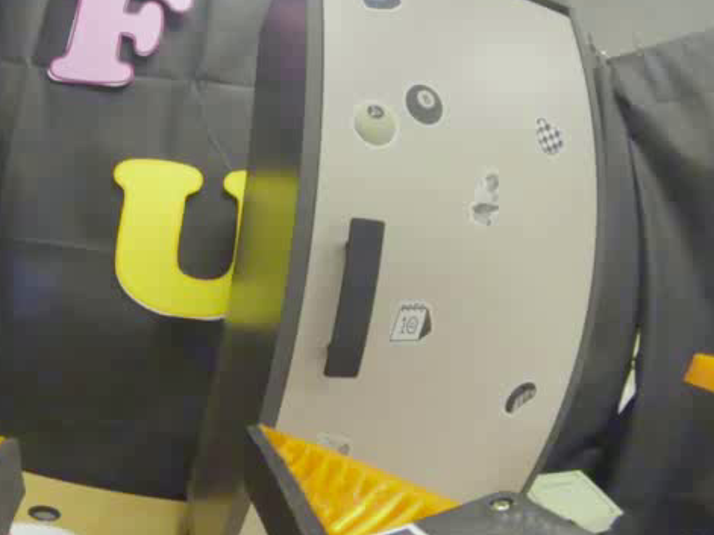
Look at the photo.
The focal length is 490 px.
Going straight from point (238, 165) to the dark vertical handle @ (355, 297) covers 24 inches.
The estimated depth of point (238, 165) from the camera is 36 inches.
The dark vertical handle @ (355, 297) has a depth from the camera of 16 inches.
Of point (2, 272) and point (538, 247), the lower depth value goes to point (538, 247).
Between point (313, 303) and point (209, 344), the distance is 22 inches.
